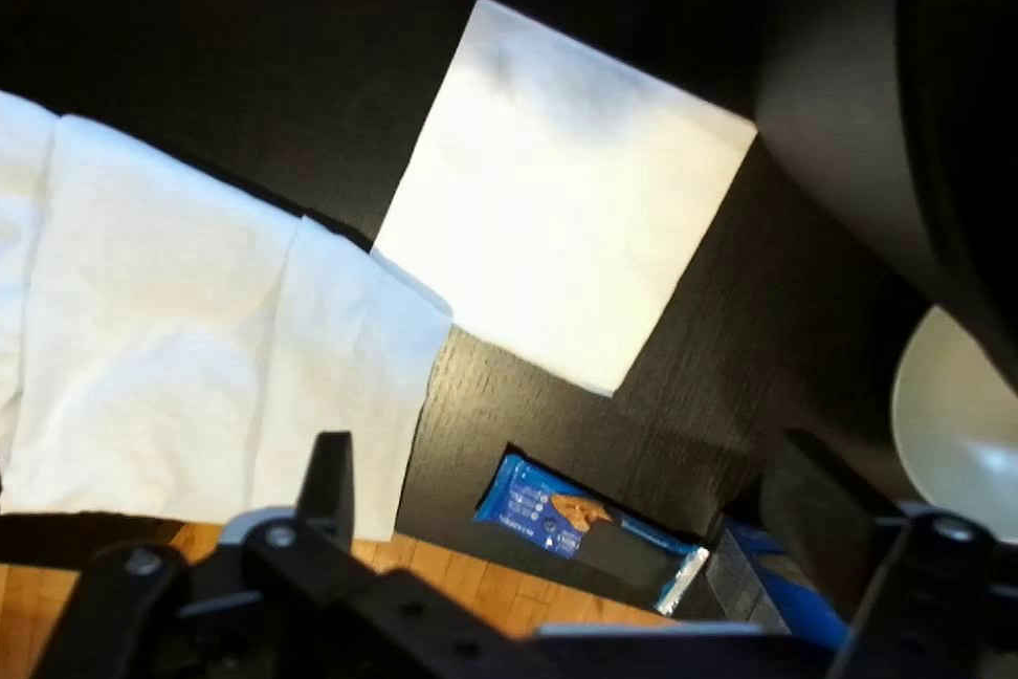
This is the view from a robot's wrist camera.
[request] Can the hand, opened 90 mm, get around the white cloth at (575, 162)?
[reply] no
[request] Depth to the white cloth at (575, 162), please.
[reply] around 42.6 cm
